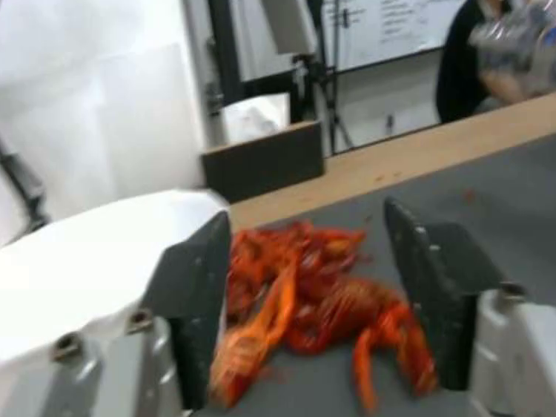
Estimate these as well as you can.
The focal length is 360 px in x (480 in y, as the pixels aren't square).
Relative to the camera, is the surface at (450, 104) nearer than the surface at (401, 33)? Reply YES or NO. YES
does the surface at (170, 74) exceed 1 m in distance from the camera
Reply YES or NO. NO
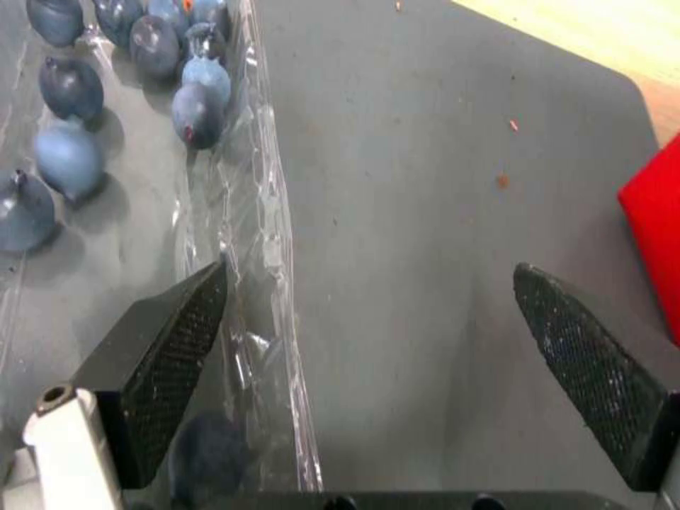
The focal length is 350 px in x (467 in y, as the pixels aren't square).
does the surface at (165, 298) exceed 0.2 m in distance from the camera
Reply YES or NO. NO
